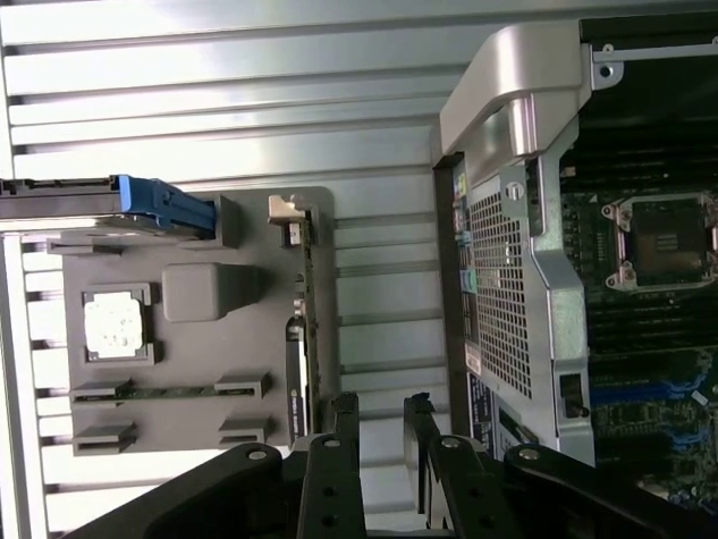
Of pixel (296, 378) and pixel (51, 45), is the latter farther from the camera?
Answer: Yes.
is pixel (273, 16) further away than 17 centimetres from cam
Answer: Yes.
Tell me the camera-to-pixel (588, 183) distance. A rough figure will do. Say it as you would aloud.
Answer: Thirty-five centimetres.
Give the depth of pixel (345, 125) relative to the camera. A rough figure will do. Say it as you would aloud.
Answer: Thirty-six centimetres.
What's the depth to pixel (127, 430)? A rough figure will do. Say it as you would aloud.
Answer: Thirty-five centimetres.
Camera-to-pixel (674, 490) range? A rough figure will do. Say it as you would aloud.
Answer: Thirty-five centimetres.
